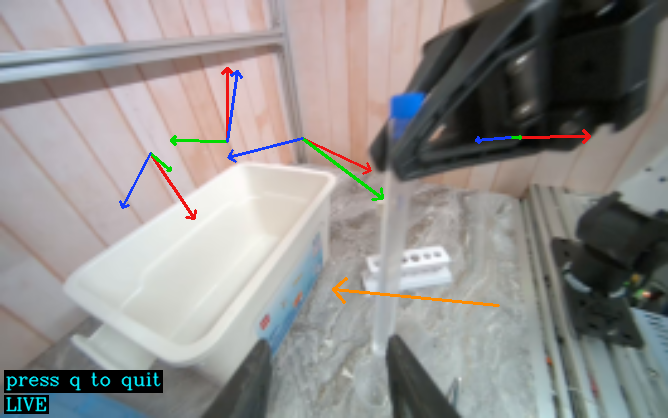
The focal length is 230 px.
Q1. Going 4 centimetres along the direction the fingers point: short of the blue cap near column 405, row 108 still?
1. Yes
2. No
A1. 1

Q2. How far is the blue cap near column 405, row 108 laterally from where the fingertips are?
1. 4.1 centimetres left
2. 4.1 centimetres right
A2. 2

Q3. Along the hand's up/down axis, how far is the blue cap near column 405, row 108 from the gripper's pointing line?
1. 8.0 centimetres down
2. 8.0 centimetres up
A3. 2

